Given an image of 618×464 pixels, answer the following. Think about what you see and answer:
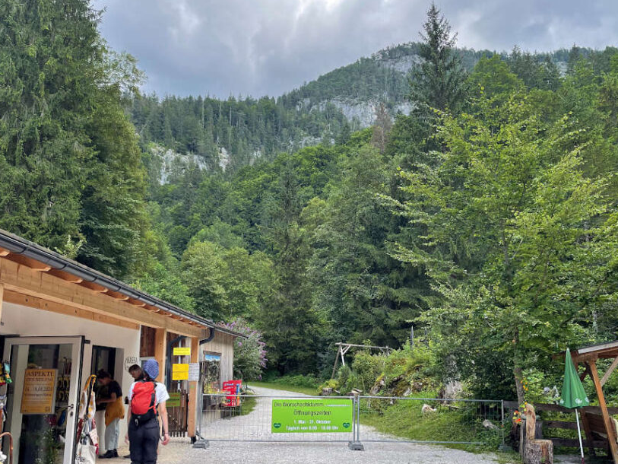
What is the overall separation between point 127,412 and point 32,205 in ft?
38.0

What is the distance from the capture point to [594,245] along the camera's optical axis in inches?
434

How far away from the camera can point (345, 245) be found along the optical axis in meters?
32.8

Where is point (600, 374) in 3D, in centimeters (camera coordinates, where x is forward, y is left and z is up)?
(1409, -843, -413)

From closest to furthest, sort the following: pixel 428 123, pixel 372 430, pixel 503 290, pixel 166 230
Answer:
pixel 503 290, pixel 372 430, pixel 428 123, pixel 166 230

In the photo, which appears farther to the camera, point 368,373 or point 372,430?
point 368,373

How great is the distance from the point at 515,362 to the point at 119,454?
27.1ft

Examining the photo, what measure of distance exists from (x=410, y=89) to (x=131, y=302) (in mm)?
27656

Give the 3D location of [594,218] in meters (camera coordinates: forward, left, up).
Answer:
(19.03, -10.99, 0.51)

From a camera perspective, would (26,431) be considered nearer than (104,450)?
Yes

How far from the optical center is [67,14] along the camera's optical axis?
22.4 meters

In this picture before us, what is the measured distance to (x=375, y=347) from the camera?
25.3 m

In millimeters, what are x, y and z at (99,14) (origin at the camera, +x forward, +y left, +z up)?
(23074, 9194, 9578)

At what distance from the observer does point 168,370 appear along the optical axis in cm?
1648

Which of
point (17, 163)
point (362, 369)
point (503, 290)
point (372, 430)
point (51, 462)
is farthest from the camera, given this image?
point (362, 369)

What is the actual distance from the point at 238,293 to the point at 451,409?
105 ft

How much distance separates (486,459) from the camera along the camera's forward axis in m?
9.77

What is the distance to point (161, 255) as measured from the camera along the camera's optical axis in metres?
48.5

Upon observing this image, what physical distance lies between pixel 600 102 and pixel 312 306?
929 inches

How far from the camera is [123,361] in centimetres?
1055

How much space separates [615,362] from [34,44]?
22.2m

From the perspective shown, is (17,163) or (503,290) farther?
(17,163)

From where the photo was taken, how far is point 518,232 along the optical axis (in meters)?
10.9
